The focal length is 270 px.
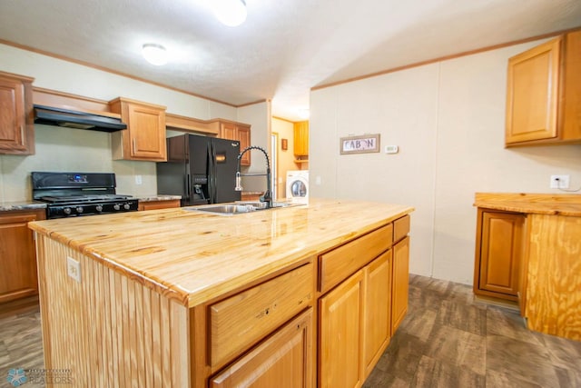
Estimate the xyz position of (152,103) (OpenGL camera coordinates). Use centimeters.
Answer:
(-185, 122, -357)

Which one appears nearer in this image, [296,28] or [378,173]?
[296,28]

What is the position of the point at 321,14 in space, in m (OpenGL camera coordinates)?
(0.25, 1.45, -2.15)

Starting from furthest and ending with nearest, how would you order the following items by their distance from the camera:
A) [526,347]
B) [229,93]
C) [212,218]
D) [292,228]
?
[229,93] → [526,347] → [212,218] → [292,228]

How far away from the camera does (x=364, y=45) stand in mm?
2645

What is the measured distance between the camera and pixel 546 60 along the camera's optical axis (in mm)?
2090

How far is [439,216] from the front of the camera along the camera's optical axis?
2.93 metres

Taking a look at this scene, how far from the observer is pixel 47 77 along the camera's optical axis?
2.76 meters

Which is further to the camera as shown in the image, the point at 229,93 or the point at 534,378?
the point at 229,93

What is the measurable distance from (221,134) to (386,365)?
366 centimetres

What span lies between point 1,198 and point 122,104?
1435 mm

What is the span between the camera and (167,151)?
366cm

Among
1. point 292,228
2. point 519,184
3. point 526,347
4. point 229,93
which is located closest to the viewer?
point 292,228

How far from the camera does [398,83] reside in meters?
3.13

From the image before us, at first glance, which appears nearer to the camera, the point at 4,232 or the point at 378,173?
the point at 4,232

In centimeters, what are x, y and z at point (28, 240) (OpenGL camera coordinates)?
(-221, -39, -224)

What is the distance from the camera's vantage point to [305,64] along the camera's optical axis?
3068mm

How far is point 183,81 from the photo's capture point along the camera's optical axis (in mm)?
3555

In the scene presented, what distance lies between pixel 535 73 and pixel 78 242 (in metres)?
3.20

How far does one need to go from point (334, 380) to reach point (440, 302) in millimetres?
1817

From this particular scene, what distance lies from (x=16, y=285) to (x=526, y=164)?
181 inches

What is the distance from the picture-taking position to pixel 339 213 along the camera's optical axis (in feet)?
5.04

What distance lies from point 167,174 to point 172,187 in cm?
22
